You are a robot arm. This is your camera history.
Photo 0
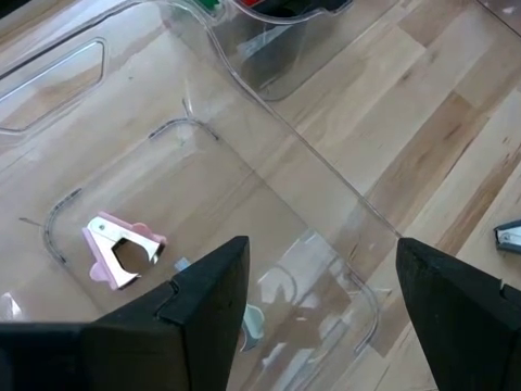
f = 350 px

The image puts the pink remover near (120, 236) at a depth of 253mm.
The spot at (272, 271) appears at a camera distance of 266mm.
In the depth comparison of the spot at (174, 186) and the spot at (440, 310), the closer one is the spot at (440, 310).
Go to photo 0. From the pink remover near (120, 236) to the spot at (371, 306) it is 189mm.
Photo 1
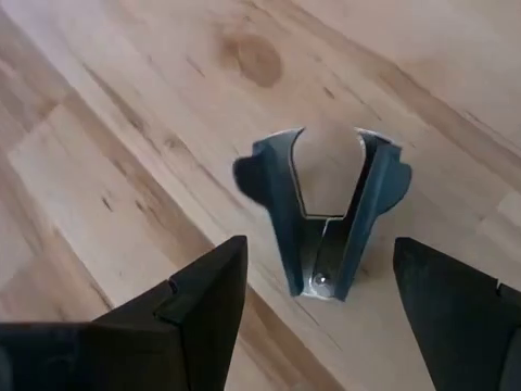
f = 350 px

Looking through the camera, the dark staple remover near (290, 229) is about 114mm away.
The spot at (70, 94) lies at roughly 181mm from the camera.
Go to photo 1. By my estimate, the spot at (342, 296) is 114mm from the camera.
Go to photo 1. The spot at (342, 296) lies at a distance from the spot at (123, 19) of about 172mm.
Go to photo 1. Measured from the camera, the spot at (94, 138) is 170mm away.
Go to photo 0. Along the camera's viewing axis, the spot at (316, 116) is 304mm out.
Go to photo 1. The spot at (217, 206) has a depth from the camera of 145mm.
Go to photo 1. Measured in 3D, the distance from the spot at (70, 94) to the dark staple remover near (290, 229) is 137mm.
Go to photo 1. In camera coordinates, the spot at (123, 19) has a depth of 186mm.
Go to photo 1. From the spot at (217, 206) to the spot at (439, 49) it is 111mm.
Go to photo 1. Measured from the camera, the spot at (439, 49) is 138mm away.
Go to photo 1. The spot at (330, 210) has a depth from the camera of 132mm.
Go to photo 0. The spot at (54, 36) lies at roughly 313mm from the camera.
